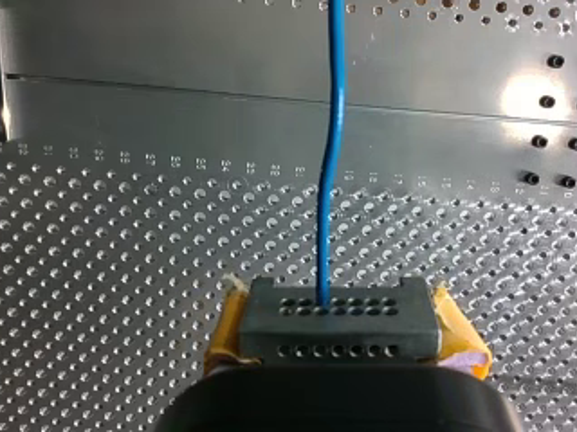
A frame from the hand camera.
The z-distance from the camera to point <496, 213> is 43.8 centimeters.
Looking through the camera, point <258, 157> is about 43.9 centimeters away.
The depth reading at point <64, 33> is 42.3 centimeters.
